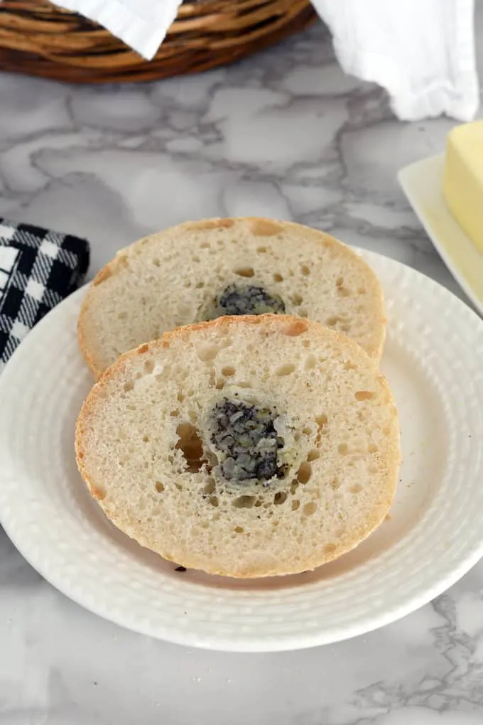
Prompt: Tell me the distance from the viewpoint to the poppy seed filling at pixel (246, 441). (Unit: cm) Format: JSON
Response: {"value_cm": 45.1}

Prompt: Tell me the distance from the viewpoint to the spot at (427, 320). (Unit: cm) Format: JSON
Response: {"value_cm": 50.2}

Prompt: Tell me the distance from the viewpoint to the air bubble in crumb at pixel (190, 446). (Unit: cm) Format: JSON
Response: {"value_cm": 45.6}

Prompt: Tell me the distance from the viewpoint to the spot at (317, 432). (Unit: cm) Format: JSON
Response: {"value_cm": 45.0}

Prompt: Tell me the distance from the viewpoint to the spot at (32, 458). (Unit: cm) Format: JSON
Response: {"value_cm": 46.7}

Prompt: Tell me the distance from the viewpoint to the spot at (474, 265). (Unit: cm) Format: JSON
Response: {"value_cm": 54.0}

